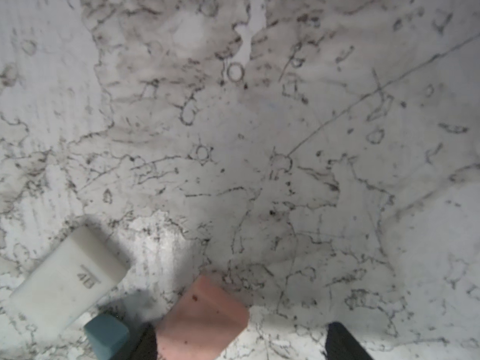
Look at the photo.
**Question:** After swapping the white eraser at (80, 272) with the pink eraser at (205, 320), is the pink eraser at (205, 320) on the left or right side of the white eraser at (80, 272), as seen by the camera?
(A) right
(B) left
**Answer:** (B) left

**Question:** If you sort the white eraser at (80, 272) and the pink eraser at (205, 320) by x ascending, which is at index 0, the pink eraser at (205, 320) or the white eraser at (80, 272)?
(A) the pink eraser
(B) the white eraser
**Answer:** (B) the white eraser

